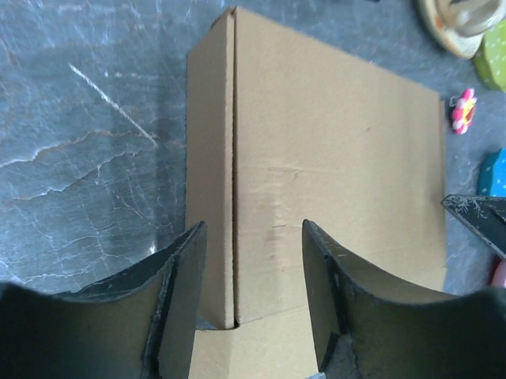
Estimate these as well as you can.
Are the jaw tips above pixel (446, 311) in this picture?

Yes.

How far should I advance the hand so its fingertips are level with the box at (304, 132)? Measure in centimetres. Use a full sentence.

The forward distance from the fingertips along the gripper's axis to the box at (304, 132) is 8.0 centimetres.

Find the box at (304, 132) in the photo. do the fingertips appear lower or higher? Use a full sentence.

In the photo, the fingertips appear lower than the box at (304, 132).

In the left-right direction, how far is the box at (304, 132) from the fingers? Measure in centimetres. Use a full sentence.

The side-to-side move that centers the gripper on the box at (304, 132) is 3.3 centimetres right.

